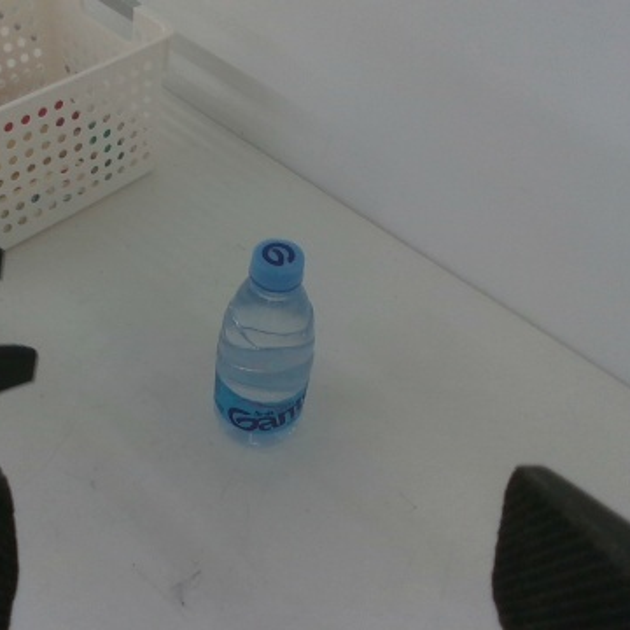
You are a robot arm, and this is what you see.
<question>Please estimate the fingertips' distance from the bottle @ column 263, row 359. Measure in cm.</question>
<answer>The distance from the fingertips to the bottle @ column 263, row 359 is 37.5 cm.</answer>
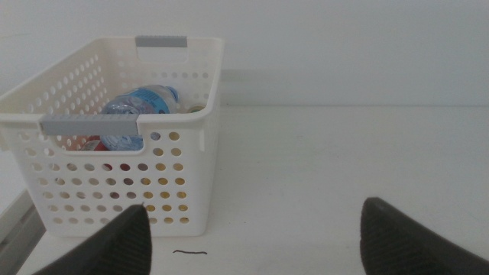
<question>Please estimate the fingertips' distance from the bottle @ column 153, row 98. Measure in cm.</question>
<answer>The distance from the fingertips to the bottle @ column 153, row 98 is 30.3 cm.</answer>
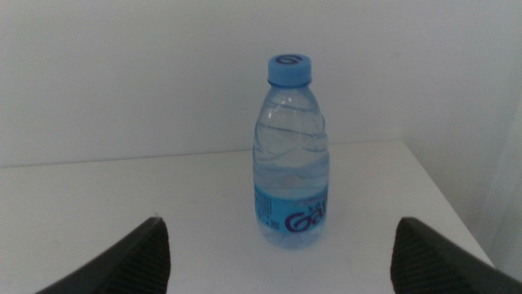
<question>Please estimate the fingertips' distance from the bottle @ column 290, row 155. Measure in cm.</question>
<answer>The distance from the fingertips to the bottle @ column 290, row 155 is 17.2 cm.</answer>
